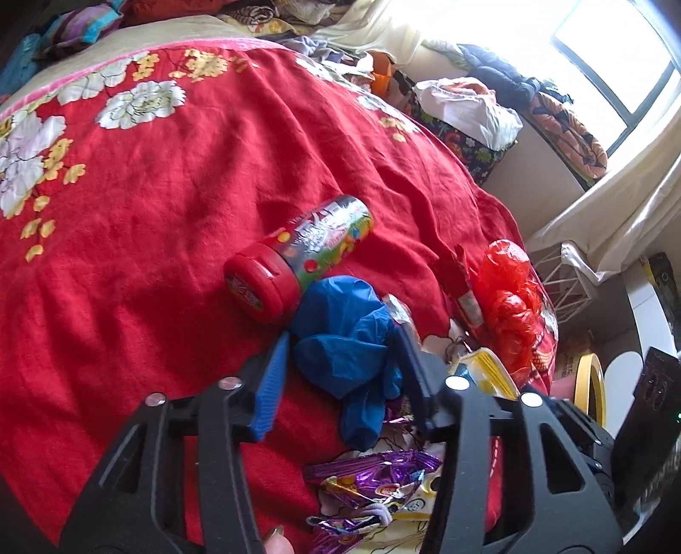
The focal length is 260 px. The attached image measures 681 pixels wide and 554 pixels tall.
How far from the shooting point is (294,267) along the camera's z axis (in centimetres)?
11.0

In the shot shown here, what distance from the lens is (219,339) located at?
10.2 cm

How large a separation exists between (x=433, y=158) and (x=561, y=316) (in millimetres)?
1283

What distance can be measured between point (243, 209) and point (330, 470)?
14.6 centimetres

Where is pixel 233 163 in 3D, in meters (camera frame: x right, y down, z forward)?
(-0.074, -0.075, 0.160)

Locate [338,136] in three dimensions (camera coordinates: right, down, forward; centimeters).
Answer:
(-0.2, -13.4, 23.5)

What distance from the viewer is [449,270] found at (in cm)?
19.3

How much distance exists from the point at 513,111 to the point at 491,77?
237 millimetres

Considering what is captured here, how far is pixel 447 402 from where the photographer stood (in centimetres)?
7.0

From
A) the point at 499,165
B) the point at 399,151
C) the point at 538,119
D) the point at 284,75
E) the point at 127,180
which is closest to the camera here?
the point at 127,180

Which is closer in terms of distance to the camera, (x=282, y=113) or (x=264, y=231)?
(x=264, y=231)

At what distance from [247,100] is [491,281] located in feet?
0.957

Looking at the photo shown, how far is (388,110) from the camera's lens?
341 mm

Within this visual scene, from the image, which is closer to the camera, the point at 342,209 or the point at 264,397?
the point at 264,397

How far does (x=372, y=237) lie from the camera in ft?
0.580

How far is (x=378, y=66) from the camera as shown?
1075 mm

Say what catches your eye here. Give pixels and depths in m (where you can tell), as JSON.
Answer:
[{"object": "crumpled blue glove", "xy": [344, 341], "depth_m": 0.107}, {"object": "yellow-rimmed bin", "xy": [589, 388]}, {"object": "candy tube", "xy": [302, 260], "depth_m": 0.114}]

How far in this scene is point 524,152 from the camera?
1021 millimetres
